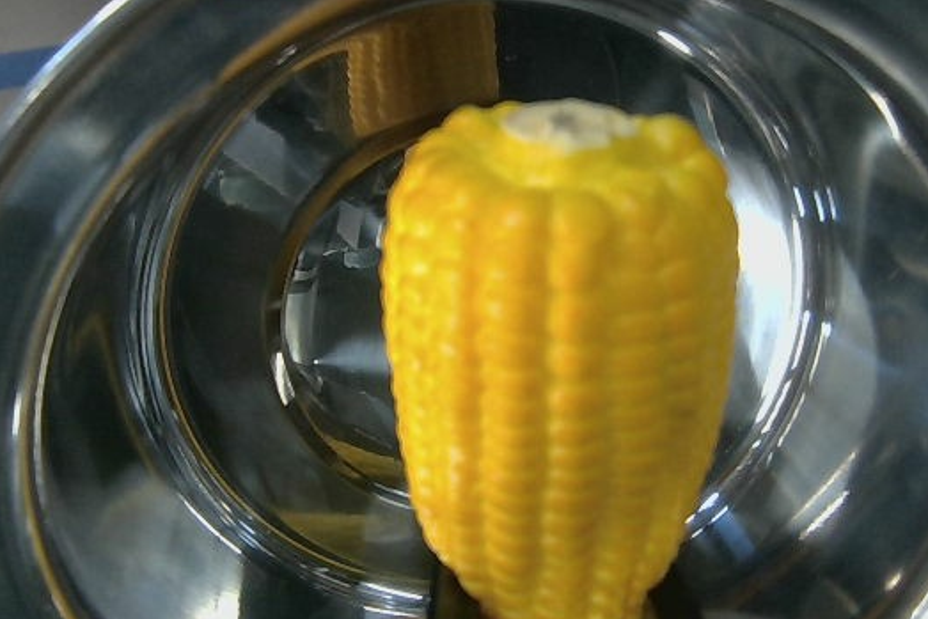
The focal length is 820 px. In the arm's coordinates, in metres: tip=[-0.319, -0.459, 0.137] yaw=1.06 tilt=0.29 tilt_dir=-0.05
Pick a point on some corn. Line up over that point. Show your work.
Corn: pixel (559, 272)
Spot straight below the gripper: (547, 579)
Error right in the image ≈ -0.006 m
Error up in the image ≈ 0.077 m
Image right, in the arm's axes = (cos(yaw), sin(yaw)) = (cos(1.06), sin(1.06)) = (0.489, 0.872)
Image up, in the arm's axes = (-sin(yaw), cos(yaw)) = (-0.872, 0.489)
Move = error right × image right + error up × image up = -0.006 × (0.489, 0.872) + 0.077 × (-0.872, 0.489) = (-0.070, 0.032) m
Target = tip + move = (-0.319, -0.459) + (-0.070, 0.032) = (-0.389, -0.427) m
Length of the move = √((-0.070)² + 0.032²) = 0.077 m
Lined up before moving (within 0.02 m)? 0.077 ≥ 0.02, so no
